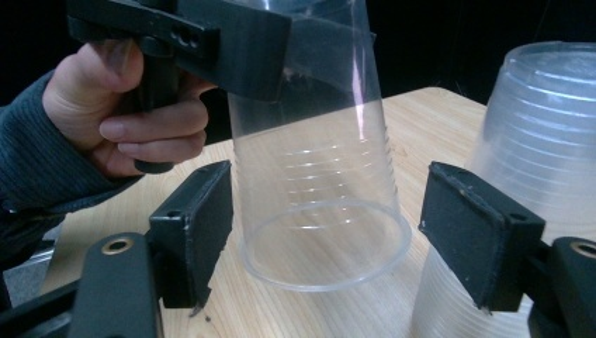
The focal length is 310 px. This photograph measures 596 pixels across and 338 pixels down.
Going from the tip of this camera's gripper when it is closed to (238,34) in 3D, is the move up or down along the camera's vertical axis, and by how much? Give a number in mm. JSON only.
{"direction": "up", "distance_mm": 41}

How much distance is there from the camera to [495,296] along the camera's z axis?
0.072m

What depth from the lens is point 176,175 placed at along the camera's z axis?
0.394 meters

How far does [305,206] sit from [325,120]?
0.029 m

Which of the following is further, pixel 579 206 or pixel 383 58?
pixel 383 58

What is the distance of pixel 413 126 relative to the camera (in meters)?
0.447

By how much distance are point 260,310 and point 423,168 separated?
0.809 feet

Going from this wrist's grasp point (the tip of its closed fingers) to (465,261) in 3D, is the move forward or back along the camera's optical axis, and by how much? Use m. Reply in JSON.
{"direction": "back", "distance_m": 0.034}

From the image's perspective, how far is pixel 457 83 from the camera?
135.0 centimetres

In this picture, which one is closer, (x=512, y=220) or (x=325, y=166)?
(x=512, y=220)

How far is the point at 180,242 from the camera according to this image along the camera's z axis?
7.2 cm

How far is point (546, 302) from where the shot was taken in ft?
0.203

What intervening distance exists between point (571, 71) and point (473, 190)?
0.196ft

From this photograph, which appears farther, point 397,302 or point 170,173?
point 170,173

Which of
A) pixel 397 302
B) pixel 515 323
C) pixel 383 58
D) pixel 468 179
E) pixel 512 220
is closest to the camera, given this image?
pixel 512 220

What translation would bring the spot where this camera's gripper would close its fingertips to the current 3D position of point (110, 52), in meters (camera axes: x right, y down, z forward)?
(-0.086, -0.054, 0.013)

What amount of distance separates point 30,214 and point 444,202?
0.851 ft

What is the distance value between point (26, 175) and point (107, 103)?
0.076 meters

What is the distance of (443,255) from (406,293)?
0.167 metres

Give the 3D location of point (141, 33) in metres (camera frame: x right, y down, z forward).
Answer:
(-0.048, -0.042, 0.093)

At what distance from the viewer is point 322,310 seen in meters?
0.230

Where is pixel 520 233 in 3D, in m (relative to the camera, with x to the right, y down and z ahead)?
(0.049, 0.014, 0.066)

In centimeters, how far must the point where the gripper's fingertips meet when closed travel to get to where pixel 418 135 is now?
35.4

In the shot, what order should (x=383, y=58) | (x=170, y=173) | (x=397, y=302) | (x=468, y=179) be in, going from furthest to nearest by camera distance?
(x=383, y=58) → (x=170, y=173) → (x=397, y=302) → (x=468, y=179)

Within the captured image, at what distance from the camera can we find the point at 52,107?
6.65 inches

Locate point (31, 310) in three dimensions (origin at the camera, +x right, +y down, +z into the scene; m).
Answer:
(-0.053, 0.028, 0.061)

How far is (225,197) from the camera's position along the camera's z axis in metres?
0.095
